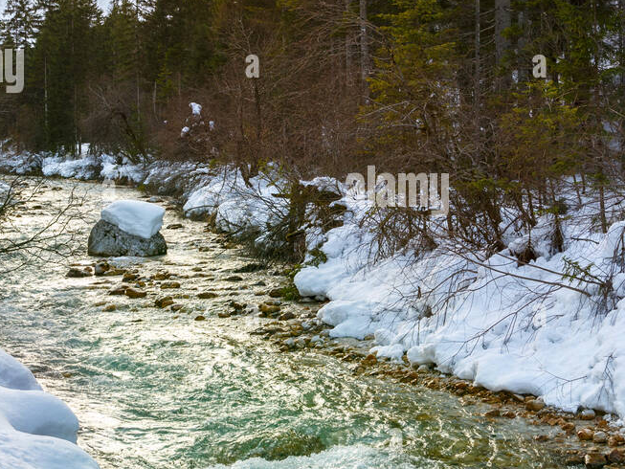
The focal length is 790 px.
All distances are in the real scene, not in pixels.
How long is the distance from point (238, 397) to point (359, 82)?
13483 millimetres

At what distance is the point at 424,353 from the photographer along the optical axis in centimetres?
1053

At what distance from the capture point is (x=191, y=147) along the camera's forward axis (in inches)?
1389

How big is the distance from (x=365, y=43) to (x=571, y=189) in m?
7.55

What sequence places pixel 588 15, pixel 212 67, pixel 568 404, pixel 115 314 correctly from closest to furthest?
pixel 568 404
pixel 115 314
pixel 588 15
pixel 212 67

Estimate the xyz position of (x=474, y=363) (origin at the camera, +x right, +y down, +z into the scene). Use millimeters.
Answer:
(2055, 1632, 9847)

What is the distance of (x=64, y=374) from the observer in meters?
10.6

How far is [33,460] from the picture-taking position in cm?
504

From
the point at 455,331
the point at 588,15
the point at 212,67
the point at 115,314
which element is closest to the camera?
the point at 455,331

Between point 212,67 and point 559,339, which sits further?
point 212,67

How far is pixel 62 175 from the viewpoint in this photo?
164 feet

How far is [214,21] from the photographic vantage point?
3968 cm

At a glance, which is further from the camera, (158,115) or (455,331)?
(158,115)

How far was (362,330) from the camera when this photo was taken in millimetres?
12069

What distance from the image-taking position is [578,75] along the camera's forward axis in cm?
1752

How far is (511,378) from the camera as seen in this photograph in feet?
30.3

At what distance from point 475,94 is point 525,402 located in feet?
21.6

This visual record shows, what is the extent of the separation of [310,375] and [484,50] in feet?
60.9

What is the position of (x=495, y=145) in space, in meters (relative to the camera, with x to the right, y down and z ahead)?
(2.91, -1.43, 12.33)

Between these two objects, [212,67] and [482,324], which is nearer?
[482,324]

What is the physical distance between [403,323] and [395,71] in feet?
13.8

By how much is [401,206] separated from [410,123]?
5.68 feet

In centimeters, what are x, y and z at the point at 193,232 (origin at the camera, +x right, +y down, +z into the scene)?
(-338, -7, 2339)
